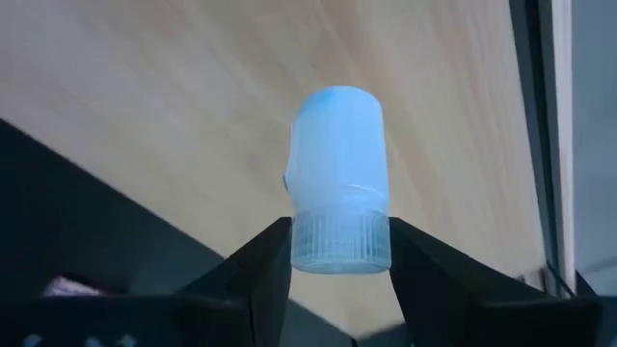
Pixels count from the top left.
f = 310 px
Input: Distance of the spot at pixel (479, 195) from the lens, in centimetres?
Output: 19.9 centimetres
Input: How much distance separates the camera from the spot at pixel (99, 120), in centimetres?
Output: 13.2 centimetres
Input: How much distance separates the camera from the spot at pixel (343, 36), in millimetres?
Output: 122 millimetres
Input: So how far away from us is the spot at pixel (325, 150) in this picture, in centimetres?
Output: 10.5 centimetres
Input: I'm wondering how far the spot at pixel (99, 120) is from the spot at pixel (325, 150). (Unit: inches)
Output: 3.9 inches
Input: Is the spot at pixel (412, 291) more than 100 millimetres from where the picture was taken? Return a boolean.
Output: False
